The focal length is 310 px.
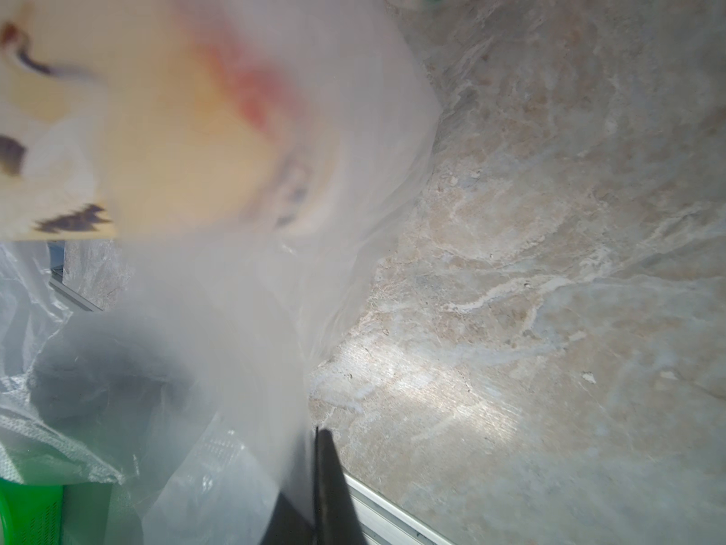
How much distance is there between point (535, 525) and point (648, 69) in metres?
0.334

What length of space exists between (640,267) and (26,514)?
89.6 centimetres

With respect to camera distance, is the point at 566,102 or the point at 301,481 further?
the point at 566,102

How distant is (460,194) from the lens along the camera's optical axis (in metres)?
0.277

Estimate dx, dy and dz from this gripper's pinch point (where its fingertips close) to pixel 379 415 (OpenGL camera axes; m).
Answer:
(0.027, -0.085, -0.222)

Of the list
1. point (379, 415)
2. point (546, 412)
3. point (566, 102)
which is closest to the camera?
point (566, 102)

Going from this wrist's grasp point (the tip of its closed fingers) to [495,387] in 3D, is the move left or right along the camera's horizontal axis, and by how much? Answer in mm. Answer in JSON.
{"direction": "right", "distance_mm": 125}

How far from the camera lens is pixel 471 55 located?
26.6 cm

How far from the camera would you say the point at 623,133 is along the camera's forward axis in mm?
244

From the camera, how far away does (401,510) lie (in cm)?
31.7

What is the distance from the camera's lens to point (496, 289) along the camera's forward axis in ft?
0.903

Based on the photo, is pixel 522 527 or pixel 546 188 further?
pixel 522 527

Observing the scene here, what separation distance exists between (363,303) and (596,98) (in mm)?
231

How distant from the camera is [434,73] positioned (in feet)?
0.900

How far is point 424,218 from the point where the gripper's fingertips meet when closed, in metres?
0.226

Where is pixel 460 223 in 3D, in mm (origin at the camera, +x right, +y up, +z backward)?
(81, 40, -279)

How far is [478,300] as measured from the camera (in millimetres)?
280

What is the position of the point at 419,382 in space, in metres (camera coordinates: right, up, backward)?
(0.051, -0.098, -0.301)

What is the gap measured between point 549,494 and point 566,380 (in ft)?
0.301

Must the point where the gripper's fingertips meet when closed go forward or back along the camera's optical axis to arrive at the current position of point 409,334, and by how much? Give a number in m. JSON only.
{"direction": "forward", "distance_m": 0.206}

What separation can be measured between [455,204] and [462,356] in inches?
4.95

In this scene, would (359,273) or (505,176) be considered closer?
(505,176)

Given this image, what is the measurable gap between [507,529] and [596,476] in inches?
3.38

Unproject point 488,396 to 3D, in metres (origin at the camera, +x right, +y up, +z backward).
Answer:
(0.106, -0.101, -0.284)

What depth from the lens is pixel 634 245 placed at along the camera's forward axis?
0.247m

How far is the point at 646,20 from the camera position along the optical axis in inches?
9.28

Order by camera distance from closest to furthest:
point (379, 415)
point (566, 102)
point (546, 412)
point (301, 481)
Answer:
1. point (301, 481)
2. point (566, 102)
3. point (546, 412)
4. point (379, 415)
